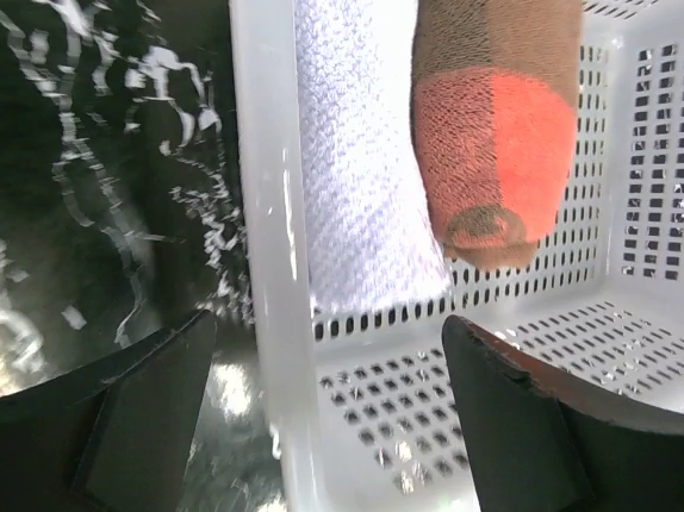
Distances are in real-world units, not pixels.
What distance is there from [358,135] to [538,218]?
0.102 meters

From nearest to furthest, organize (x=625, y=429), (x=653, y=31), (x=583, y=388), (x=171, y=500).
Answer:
(x=625, y=429), (x=583, y=388), (x=171, y=500), (x=653, y=31)

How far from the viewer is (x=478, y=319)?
0.312 m

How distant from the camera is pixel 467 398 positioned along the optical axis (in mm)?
126

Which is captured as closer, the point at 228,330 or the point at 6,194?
the point at 6,194

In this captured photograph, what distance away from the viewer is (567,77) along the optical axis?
212 millimetres

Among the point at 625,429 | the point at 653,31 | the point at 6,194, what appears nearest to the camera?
the point at 625,429

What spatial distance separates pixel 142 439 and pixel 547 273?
12.22 inches

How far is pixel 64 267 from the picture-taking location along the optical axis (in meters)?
0.196

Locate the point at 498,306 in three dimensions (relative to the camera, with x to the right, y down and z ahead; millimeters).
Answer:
(108, 35, 320)

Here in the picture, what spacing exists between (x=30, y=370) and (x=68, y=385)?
14.0 centimetres

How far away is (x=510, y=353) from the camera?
109mm

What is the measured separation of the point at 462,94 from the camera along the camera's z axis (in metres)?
0.210

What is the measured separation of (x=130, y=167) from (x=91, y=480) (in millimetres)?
159

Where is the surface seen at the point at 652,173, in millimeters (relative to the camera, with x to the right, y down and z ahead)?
(224, -60, 337)

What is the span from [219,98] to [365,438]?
169 millimetres

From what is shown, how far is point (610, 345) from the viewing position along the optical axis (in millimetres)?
296

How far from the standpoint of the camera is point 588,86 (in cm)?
32.9

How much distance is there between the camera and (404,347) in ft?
0.894

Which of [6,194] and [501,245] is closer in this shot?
[6,194]

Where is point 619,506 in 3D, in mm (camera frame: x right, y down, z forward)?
(37, 33, 61)

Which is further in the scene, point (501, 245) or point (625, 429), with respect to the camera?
point (501, 245)
